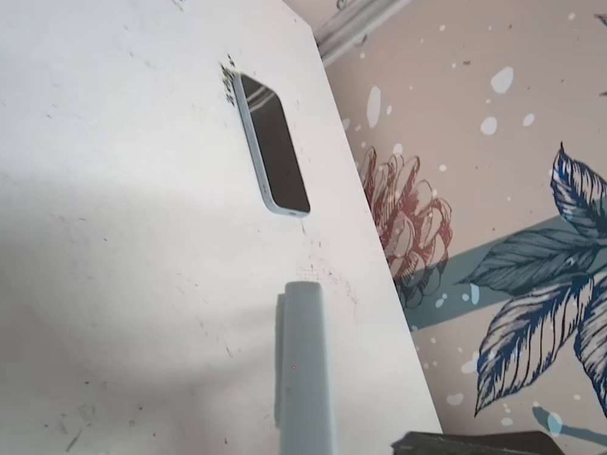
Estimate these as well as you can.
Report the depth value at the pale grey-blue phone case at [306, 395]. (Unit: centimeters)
8.0 centimeters
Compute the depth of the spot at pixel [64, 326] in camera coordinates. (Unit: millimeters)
210 millimeters
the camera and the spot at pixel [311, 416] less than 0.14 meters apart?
yes
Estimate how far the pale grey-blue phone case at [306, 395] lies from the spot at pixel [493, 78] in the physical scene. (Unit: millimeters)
659 millimeters
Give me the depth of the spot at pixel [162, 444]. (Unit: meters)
0.226 meters
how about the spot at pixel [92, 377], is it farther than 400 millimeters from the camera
no
